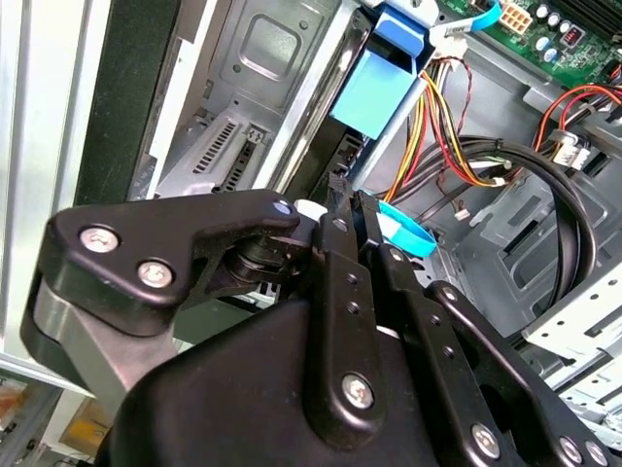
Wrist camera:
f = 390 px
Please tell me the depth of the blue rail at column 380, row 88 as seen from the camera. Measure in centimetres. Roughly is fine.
About 14 centimetres.
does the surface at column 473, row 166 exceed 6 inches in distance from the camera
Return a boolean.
True
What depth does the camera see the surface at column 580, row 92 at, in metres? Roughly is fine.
About 0.25 metres.
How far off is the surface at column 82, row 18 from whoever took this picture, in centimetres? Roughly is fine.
About 27 centimetres.
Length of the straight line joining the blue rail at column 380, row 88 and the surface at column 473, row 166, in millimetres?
About 180 millimetres.
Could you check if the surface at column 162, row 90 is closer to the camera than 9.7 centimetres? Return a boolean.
False
